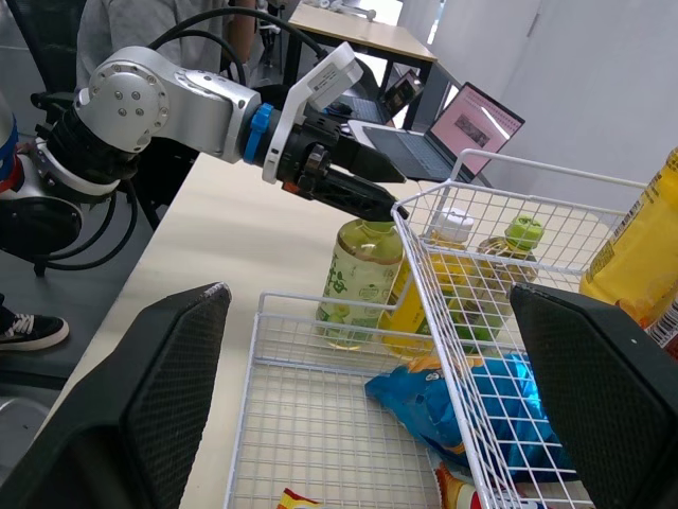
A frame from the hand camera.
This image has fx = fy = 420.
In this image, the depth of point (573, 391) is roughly eight centimetres.
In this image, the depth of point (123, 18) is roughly eighty-six centimetres.
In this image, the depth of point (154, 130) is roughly thirty-one centimetres.
